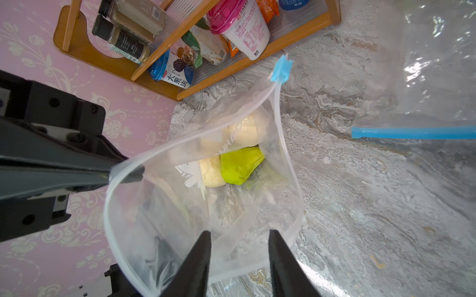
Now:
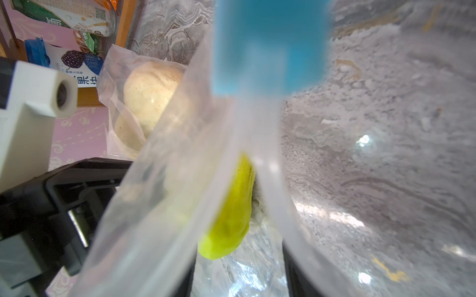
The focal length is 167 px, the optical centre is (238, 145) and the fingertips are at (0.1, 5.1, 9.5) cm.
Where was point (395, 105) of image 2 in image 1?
[397, 187]
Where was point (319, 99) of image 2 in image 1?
[363, 171]
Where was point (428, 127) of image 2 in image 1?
[408, 200]
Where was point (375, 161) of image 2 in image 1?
[383, 208]
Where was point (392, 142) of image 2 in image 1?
[393, 202]
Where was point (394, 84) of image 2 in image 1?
[399, 178]
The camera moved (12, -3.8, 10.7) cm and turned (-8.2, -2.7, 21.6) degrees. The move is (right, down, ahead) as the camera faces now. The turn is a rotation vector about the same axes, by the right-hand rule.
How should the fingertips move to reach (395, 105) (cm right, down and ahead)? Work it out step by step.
In image 1: (397, 187)
Lens distortion: small, but non-square pixels can throw off triangulation
Depth ≈ 8.4 cm
Right of the camera = (x - centre x) * depth / focal length = (395 - 238) * 8.4 / 167 = 7.9 cm
Down from the camera = (y - centre y) * depth / focal length = (105 - 145) * 8.4 / 167 = -2.0 cm
Offset = (right, down, depth) - fingertips = (7.9, -2.0, 8.4) - (0.1, 5.1, 9.5) = (7.8, -7.1, -1.1) cm
Between the fingers? no
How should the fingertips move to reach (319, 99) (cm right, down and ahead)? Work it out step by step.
In image 1: (363, 171)
Lens distortion: small
Without the rotation = (363, 171) rotated by (8.2, 2.7, -21.6) degrees = (373, 97)
Disparity in x = 373 - 319 = 54 px
Pixels from centre = 373 - 238 = 135 px
Depth = (focal length * move right - pixels from centre * move ahead) / disparity = (167 * 12 - 135 * 10.7) / 54 = (2004 - 1444.5) / 54 = 559.5 / 54 = 10.4 cm
Right of the camera ≈ 5.1 cm
Down from the camera ≈ -2.7 cm
Offset = (right, down, depth) - fingertips = (5.1, -2.7, 10.4) - (0.1, 5.1, 9.5) = (5.0, -7.8, 0.9) cm
Between the fingers? no
